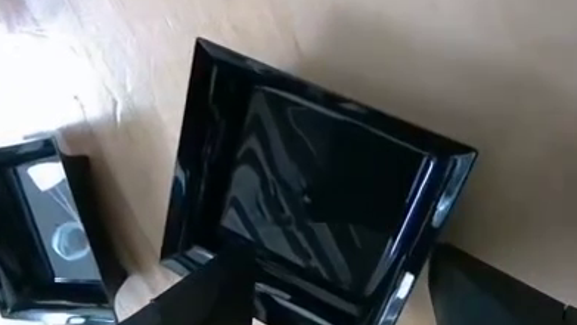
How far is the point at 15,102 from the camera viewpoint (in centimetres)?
16.4

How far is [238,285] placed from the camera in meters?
0.09

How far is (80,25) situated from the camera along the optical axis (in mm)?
142

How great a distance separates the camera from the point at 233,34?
0.396 feet

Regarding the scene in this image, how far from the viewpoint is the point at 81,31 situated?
0.14 m

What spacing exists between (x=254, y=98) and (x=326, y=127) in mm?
19

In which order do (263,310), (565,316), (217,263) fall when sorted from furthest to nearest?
(263,310), (217,263), (565,316)

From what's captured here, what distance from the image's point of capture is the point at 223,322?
0.08 meters

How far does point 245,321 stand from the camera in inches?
3.65

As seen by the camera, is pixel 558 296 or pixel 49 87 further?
pixel 49 87

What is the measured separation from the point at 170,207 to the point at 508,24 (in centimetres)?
8.6

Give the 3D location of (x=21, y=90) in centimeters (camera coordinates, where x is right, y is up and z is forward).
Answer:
(-8.8, 2.4, 16.2)

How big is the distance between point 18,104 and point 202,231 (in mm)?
87

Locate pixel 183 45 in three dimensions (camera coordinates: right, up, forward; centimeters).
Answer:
(-2.7, 3.1, 12.8)

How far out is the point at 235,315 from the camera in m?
0.08

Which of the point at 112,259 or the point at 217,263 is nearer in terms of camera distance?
the point at 217,263

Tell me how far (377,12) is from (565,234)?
6.2cm

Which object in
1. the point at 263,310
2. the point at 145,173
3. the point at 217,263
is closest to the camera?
the point at 217,263

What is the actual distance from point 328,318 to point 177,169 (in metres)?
0.05

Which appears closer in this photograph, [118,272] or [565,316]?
[565,316]

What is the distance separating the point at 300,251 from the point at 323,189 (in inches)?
0.71

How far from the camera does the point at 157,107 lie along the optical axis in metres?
0.14

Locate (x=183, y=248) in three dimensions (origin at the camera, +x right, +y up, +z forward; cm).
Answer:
(-2.7, -2.3, 12.5)
